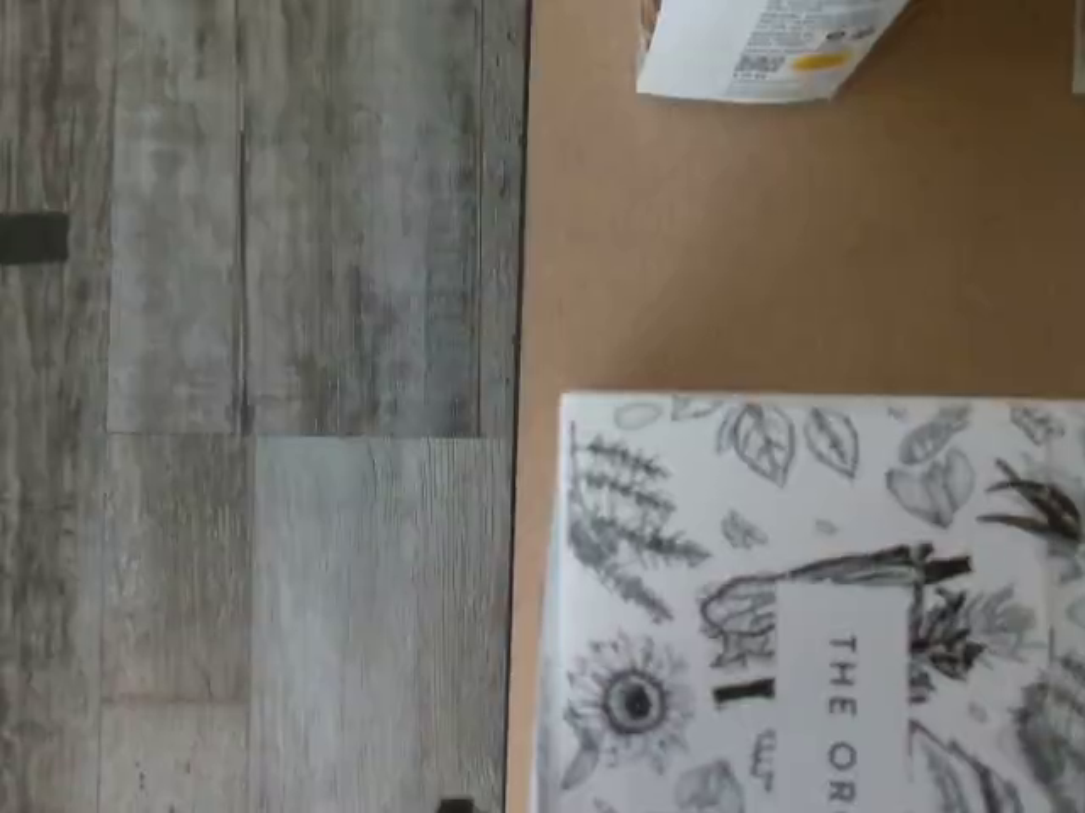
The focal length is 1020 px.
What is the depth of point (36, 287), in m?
0.376
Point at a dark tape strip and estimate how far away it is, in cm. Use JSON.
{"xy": [31, 236], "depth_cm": 37.6}
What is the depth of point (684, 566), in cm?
11.6
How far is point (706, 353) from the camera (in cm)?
30.1
